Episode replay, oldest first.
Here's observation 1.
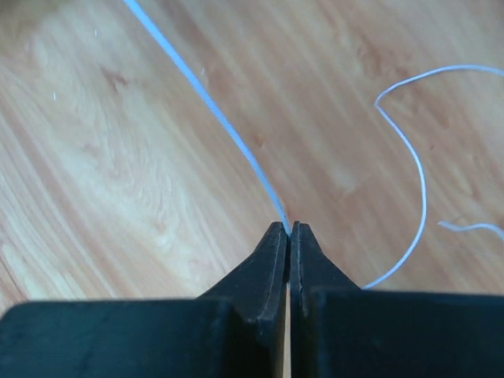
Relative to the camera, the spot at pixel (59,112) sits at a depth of 0.28 m.
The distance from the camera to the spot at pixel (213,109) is 0.27 m.
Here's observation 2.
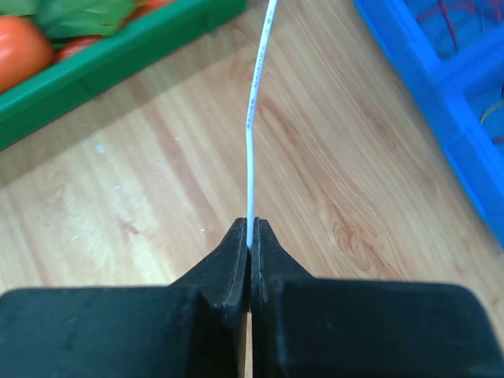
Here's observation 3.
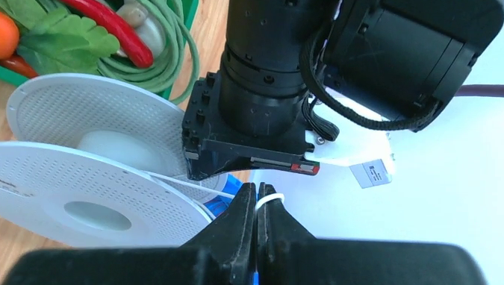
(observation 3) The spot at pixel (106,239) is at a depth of 0.30 m.
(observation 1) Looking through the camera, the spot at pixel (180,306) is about 0.03 m away.
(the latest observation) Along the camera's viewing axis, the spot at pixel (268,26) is 0.16 m out.
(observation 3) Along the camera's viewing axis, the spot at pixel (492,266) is 0.44 m out.
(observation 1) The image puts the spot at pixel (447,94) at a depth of 0.26 m.
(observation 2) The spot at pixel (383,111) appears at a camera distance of 0.31 m.
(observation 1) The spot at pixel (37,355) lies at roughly 0.03 m from the camera.
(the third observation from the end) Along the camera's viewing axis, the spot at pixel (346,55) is 0.27 m out.
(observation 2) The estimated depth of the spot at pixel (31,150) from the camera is 0.29 m.
